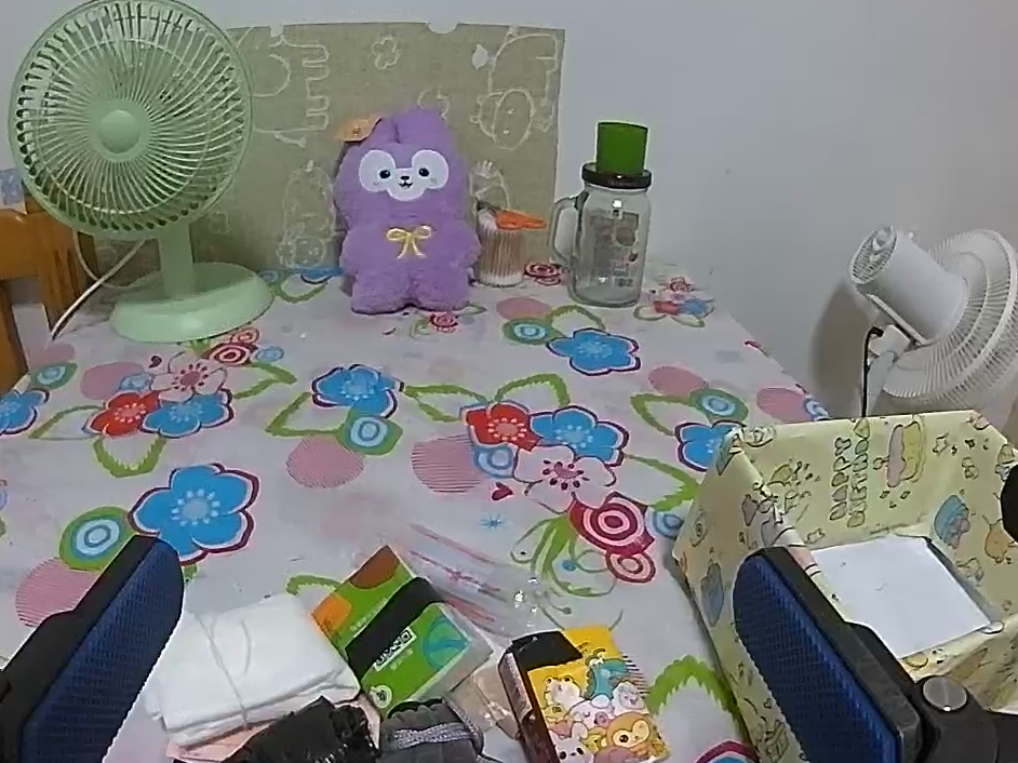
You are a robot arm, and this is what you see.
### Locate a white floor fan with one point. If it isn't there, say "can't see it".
(945, 311)

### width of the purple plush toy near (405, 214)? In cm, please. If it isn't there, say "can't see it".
~14.1 centimeters.

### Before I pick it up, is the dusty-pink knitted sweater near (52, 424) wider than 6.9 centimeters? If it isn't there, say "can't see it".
can't see it

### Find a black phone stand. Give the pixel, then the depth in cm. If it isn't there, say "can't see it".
can't see it

